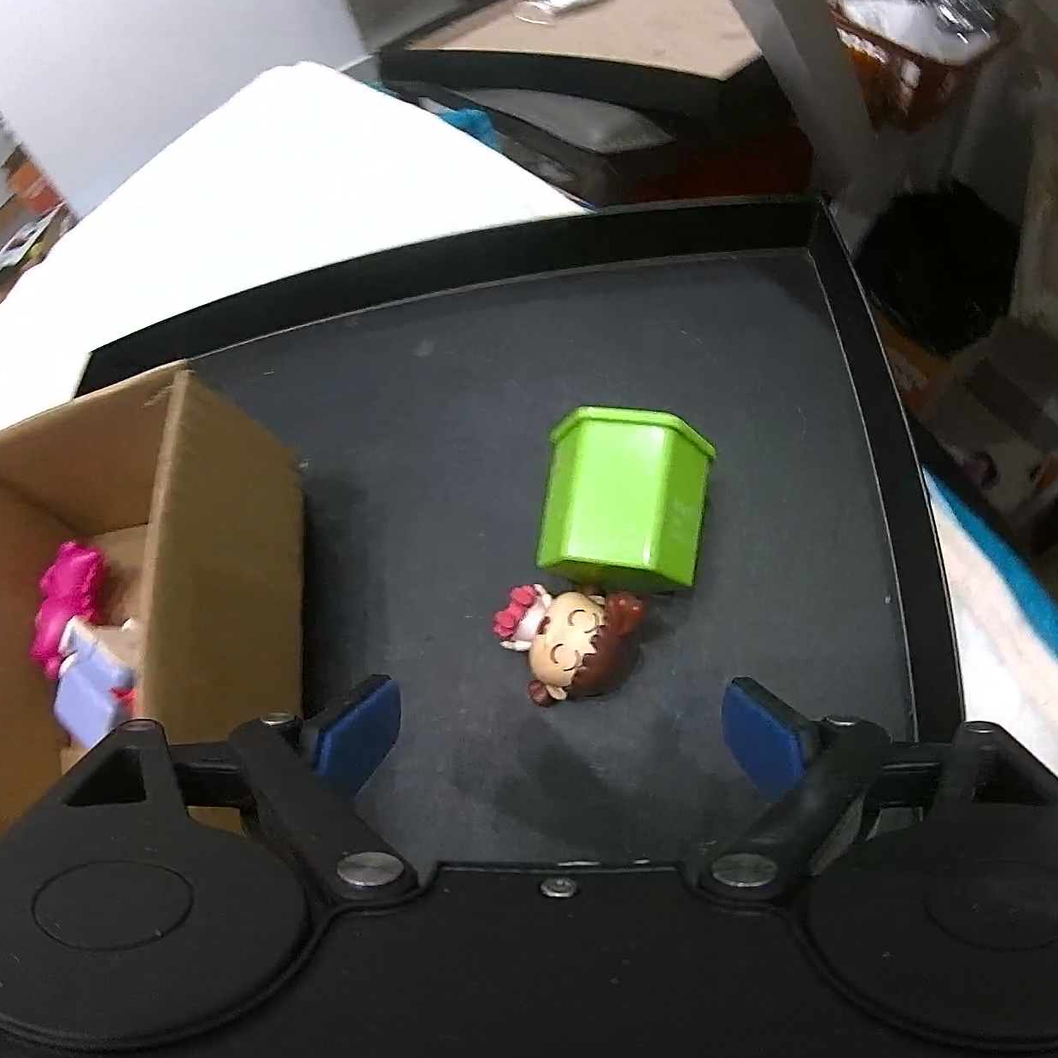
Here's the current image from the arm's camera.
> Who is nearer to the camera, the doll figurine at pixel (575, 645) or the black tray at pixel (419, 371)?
The doll figurine.
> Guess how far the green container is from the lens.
7.6 inches.
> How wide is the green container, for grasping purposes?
2.0 inches.
